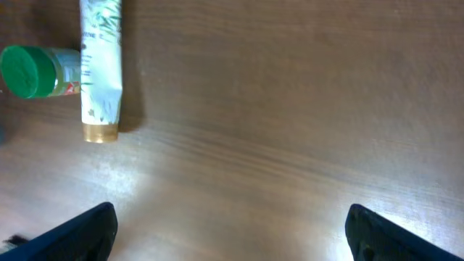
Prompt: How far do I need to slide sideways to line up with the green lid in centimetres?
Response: 25.8 centimeters left.

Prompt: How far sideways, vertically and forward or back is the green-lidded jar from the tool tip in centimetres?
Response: The green-lidded jar is 24.1 centimeters left, 1.7 centimeters up and 22.7 centimeters forward.

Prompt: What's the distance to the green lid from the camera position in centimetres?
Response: It's roughly 29.4 centimeters from the lens.

